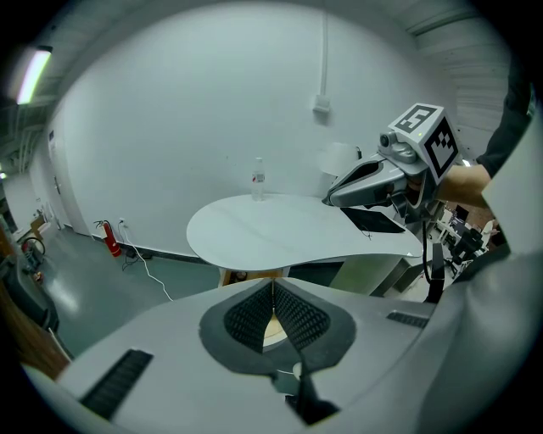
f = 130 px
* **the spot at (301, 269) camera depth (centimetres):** 119.6
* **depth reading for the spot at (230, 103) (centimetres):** 55.5
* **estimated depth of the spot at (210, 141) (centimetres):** 64.9
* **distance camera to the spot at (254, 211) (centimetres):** 59.7
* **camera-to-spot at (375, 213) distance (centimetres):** 70.4
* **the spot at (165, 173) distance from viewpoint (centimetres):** 71.4
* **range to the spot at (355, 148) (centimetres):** 54.2
